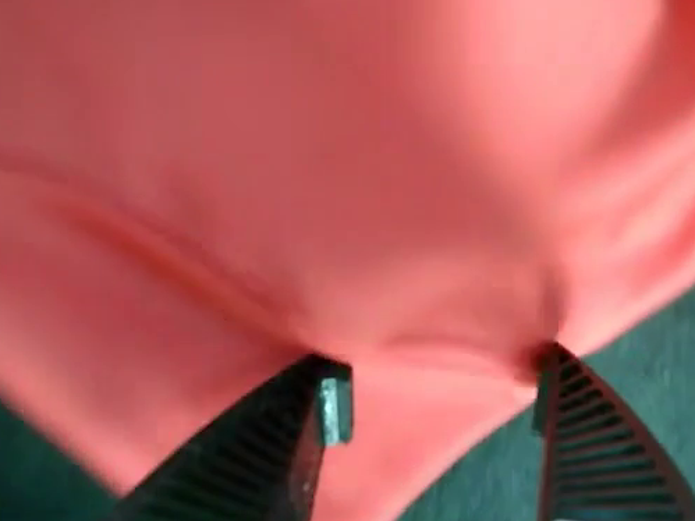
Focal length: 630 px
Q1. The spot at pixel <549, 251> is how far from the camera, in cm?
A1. 12.5

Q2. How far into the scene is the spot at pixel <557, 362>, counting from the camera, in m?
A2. 0.116

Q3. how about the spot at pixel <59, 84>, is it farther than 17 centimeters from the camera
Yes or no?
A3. No

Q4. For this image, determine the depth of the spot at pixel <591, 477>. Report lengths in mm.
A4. 86

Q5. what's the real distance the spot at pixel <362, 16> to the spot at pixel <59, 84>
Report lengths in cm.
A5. 5.9

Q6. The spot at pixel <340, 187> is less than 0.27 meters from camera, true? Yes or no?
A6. Yes

